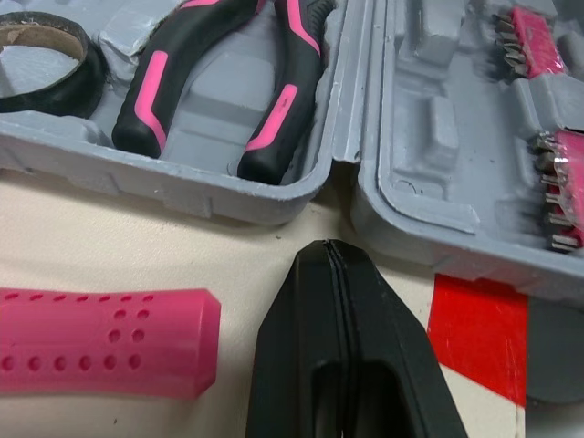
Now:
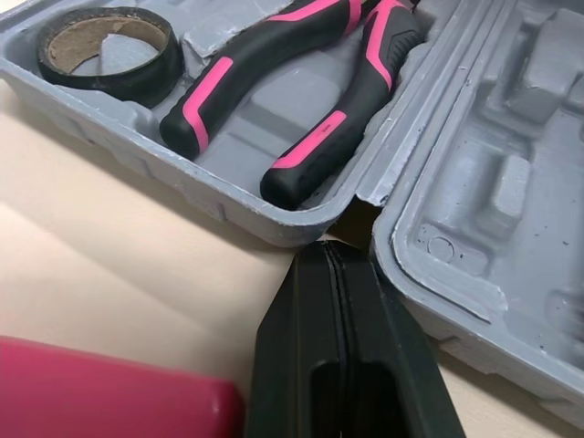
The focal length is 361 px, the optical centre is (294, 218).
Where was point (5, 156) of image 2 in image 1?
out of view
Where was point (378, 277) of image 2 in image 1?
on the gripper
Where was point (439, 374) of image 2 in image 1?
on the gripper
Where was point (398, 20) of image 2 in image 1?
out of view
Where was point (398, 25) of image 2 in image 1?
out of view
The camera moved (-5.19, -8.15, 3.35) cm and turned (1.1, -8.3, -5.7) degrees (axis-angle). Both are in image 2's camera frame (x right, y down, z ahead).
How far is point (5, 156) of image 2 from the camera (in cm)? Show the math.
Match in image 1: out of view, so can't triangulate
Depth by eye ≈ 10.6 cm
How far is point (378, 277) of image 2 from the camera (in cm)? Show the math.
Match in image 1: it moves with the camera, so can't triangulate
Depth by eye ≈ 7.6 cm
